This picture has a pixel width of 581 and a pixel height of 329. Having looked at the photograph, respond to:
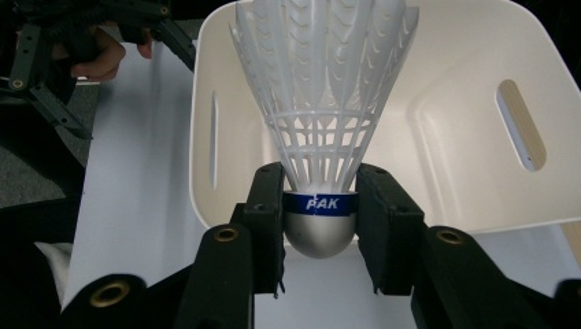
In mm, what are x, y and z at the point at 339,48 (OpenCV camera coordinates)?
(13, -30, 77)

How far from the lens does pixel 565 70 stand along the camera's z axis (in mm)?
211

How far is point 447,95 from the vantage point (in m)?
0.323

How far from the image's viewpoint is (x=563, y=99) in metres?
0.213

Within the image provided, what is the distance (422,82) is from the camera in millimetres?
328

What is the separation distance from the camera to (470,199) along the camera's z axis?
299 millimetres

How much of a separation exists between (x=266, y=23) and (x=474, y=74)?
0.287 m

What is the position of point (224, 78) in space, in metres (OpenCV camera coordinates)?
(-0.056, -0.073, 0.254)

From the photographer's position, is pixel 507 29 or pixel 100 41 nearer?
pixel 507 29

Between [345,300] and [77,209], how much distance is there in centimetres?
43.9

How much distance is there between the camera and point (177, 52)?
244 millimetres

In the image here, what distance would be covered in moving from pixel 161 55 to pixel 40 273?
317 mm

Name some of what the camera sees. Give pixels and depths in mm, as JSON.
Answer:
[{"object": "shuttlecock", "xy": [318, 124], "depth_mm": 85}]

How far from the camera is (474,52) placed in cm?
28.1

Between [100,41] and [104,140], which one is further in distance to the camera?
[104,140]

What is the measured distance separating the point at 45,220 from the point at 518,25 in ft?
2.080

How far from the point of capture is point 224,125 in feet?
0.862

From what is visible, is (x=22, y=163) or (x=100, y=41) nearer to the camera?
(x=100, y=41)
